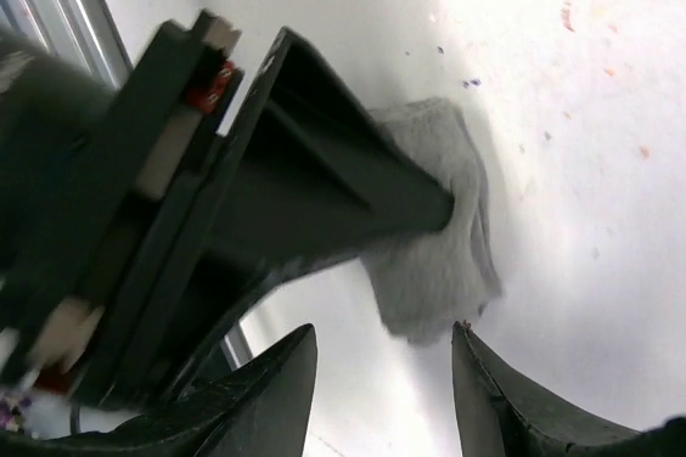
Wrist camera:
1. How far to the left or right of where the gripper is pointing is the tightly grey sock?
Roughly 2.0cm to the right for the tightly grey sock.
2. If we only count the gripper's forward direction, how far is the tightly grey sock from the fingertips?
Around 3.9cm to go.
